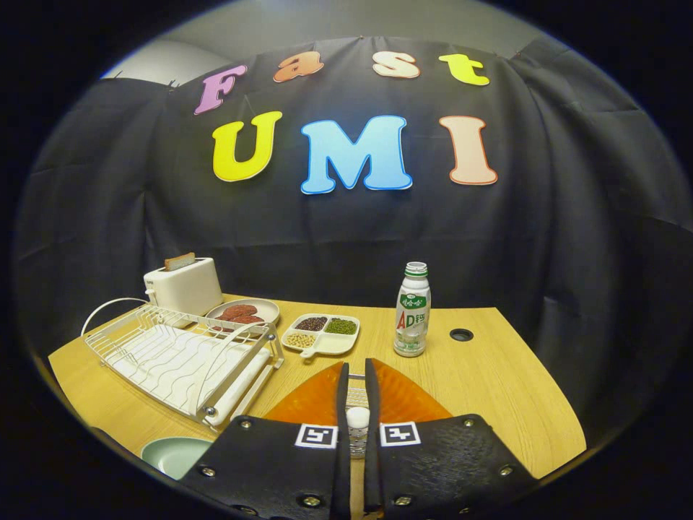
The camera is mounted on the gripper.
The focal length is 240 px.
<question>how far away is the surface at [306, 136] from the camera in this shot
1) 0.328 meters
2) 1.382 meters
3) 0.674 meters</question>
<answer>3)</answer>
<question>Estimate how far from the lens the surface at [517, 231] is.
1) 0.614 meters
2) 2.875 meters
3) 1.329 meters</question>
<answer>1)</answer>
<question>Camera distance of the bottle at [412, 310]?
1) 0.370 meters
2) 0.169 meters</question>
<answer>1)</answer>
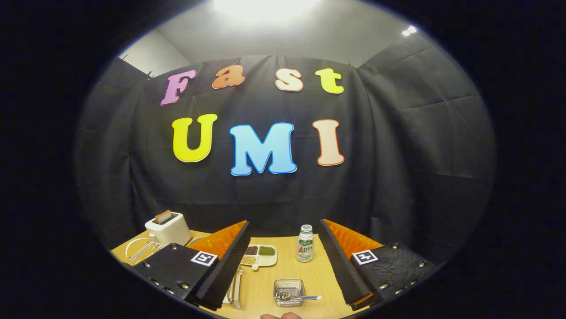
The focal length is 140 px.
<question>how far away is the divided tray at [260, 256] from the camera in this shot
1) 1.573 meters
2) 0.847 meters
3) 0.456 meters</question>
<answer>3)</answer>
<question>Estimate how far from the lens the small bottle at [305, 244] is.
1) 0.226 meters
2) 0.401 meters</question>
<answer>2)</answer>
<question>Camera distance of the surface at [187, 74]?
1) 0.200 meters
2) 0.357 meters
3) 0.635 meters</question>
<answer>3)</answer>
